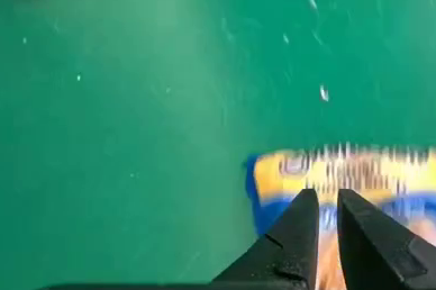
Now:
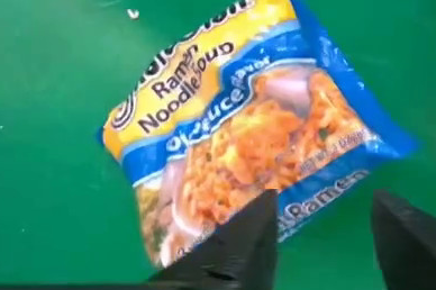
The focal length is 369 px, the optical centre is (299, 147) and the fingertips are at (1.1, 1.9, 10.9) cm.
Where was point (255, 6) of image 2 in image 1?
[427, 167]
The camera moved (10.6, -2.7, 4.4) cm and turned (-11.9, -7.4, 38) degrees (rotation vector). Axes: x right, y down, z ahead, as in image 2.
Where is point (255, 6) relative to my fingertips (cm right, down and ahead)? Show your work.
Match in image 1: (427, 167)
Lens distortion: small
Without the rotation = (427, 167) rotated by (11.9, 7.4, -38) degrees = (443, -13)
Parallax in x = 443 - 255 = 188 px
Pixels from centre = 443 - 299 = 144 px
Depth = (focal length · move right - pixels from centre · move ahead) / parallax = (369 · 10.6 - 144 · 4.4) / 188 = (3911.4 - 633.6) / 188 = 3277.8 / 188 = 17.4 cm
Right of the camera = (x - centre x) · depth / focal length = (255 - 299) · 17.4 / 369 = -2.1 cm
Down from the camera = (y - centre y) · depth / focal length = (6 - 147) · 17.4 / 369 = -6.6 cm
From the fingertips = (right, down, depth) - fingertips = (-2.1, -6.6, 17.4) - (1.1, 1.9, 10.9) = (-3.2, -8.5, 6.5) cm
Between the fingers? no
